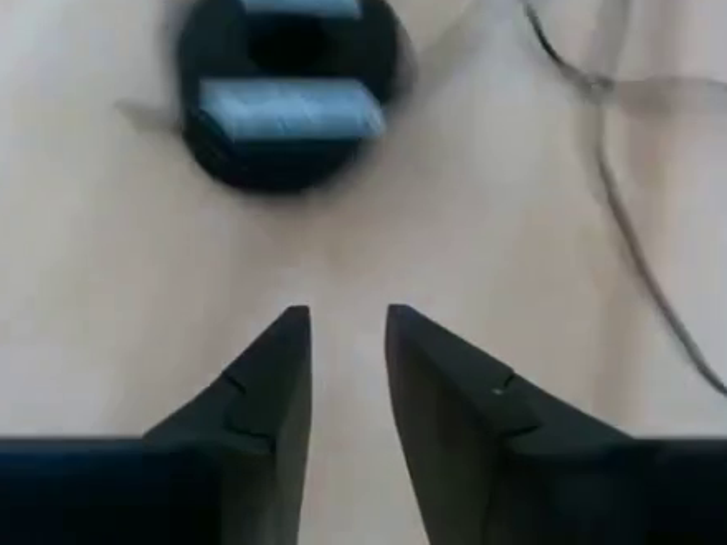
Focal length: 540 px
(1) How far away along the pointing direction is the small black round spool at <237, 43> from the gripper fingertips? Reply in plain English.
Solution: The approach-axis offset between the TCP and the small black round spool at <237, 43> is 6.0 cm.
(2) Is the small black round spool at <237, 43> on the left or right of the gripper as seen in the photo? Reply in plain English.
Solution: To reach the small black round spool at <237, 43>, the hand has to go left.
